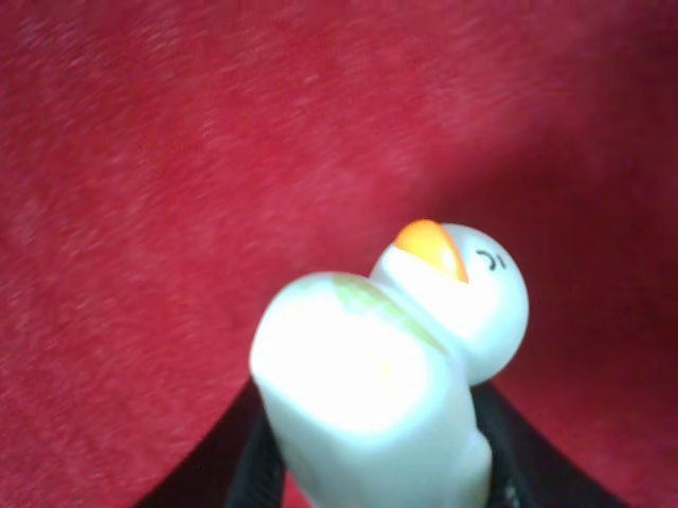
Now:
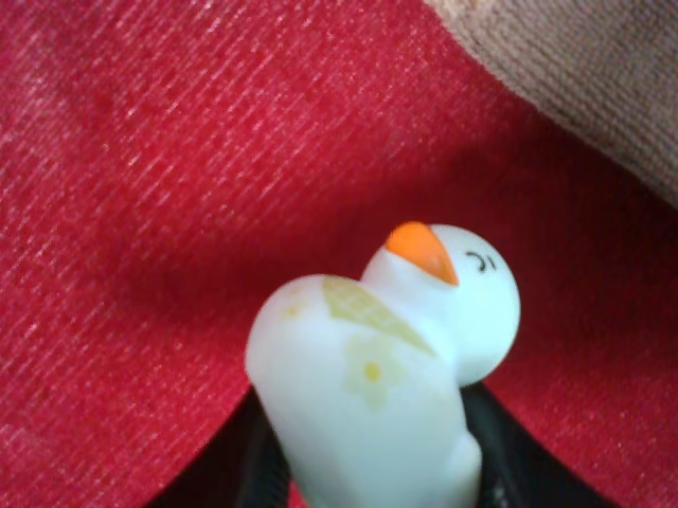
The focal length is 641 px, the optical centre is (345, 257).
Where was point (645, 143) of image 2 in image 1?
out of view
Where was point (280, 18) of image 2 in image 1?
out of view
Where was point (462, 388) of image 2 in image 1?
on the gripper
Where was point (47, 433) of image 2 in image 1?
out of view
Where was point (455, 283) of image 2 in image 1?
moved
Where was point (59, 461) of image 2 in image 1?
out of view
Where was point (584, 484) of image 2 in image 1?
on the gripper
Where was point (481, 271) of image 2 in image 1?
moved
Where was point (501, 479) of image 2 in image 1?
on the gripper
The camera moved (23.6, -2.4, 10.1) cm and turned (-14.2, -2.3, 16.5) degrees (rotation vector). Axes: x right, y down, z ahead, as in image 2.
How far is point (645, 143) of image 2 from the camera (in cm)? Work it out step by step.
In image 1: out of view, so can't triangulate
Estimated depth ~ 10.2 cm
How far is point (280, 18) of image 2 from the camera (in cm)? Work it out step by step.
In image 1: out of view, so can't triangulate
Estimated depth ~ 10.7 cm
